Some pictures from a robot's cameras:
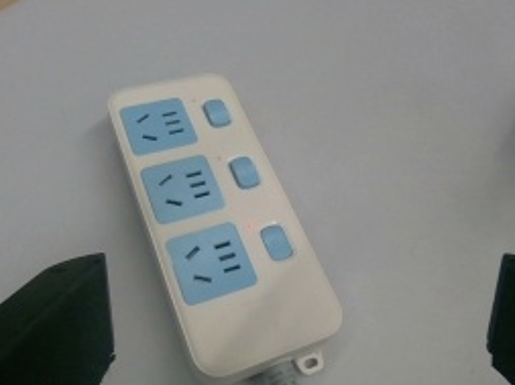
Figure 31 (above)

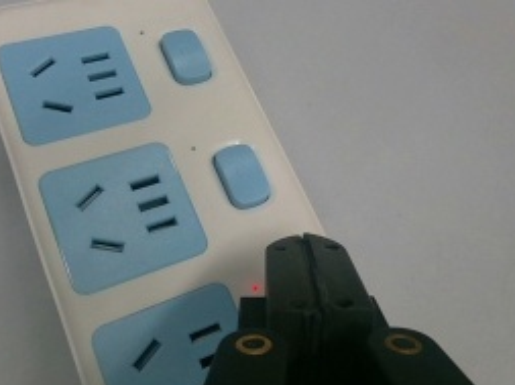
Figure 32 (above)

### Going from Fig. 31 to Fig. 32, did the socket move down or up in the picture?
up

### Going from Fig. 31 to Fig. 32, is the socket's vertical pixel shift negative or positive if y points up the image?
positive

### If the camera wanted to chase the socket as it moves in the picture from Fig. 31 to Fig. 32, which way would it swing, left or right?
left

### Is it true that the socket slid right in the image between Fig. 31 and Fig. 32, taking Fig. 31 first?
no

